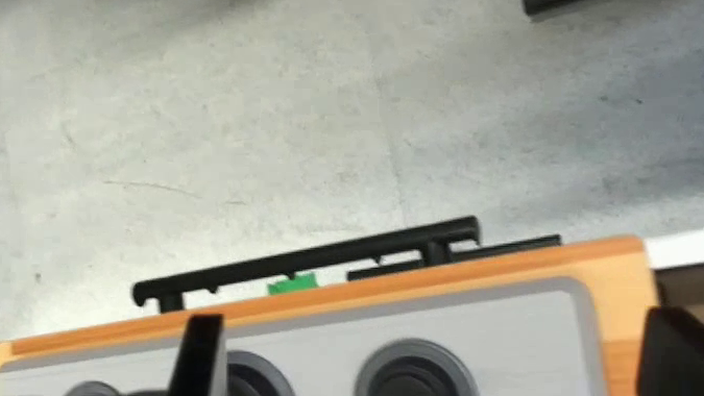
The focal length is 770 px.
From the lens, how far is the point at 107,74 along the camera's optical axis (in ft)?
3.614

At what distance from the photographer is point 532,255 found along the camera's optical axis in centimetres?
29.6

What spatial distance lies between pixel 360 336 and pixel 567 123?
0.610m

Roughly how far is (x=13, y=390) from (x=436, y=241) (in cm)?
22.2

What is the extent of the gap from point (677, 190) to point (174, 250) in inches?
24.56

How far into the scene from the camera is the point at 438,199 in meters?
0.900

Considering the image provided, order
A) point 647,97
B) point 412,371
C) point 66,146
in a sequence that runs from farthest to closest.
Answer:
1. point 66,146
2. point 647,97
3. point 412,371

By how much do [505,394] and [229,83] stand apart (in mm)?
804

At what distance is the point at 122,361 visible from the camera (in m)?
0.343

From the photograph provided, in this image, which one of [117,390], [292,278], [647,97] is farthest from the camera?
[647,97]

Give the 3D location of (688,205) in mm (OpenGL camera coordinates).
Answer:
(342, -9, -803)

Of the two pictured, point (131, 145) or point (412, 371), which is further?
point (131, 145)

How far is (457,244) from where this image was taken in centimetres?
35.8

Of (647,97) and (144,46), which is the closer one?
(647,97)

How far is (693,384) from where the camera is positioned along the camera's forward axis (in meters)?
0.132

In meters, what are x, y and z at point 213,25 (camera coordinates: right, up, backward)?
(-0.187, 0.231, -1.038)

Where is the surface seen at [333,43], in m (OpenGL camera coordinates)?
(-0.025, 0.191, -0.968)

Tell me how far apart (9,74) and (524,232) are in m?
0.818

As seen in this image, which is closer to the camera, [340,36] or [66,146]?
[340,36]

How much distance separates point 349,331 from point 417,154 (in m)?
0.624

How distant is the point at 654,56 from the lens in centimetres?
82.5

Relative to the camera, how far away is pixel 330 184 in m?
0.955

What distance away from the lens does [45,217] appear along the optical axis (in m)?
1.125
